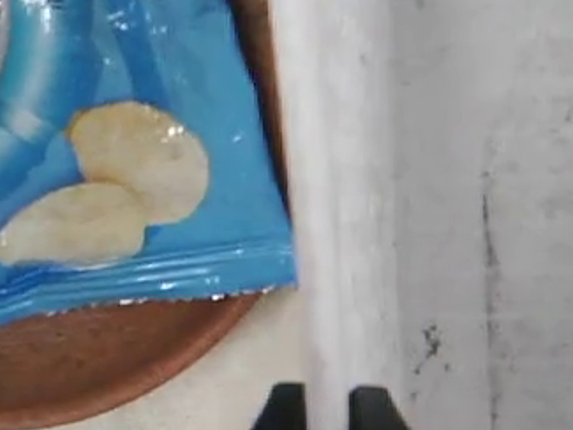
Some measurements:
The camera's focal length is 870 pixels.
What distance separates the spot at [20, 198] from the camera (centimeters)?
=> 15.0 cm
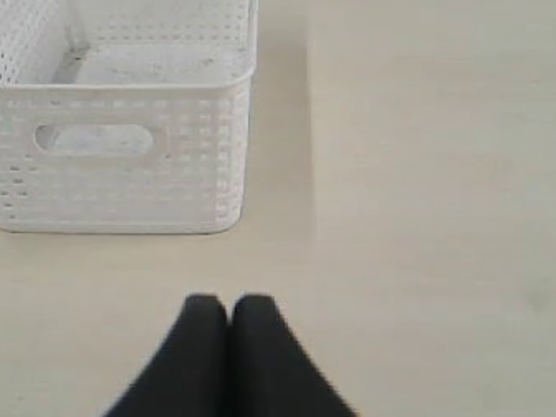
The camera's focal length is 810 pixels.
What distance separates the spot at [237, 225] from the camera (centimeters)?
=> 40.7 cm
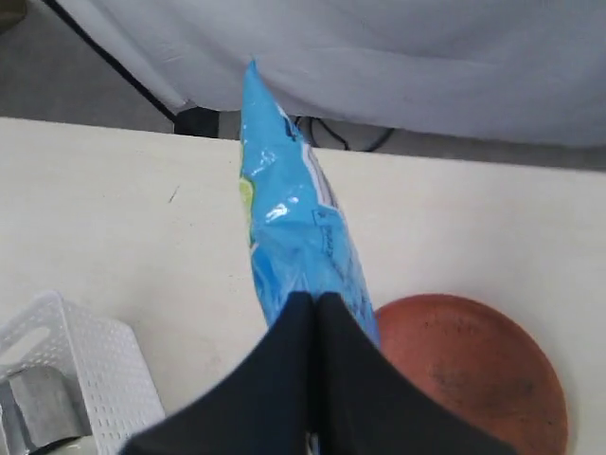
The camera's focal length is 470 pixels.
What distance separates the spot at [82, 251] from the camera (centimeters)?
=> 50.8 cm
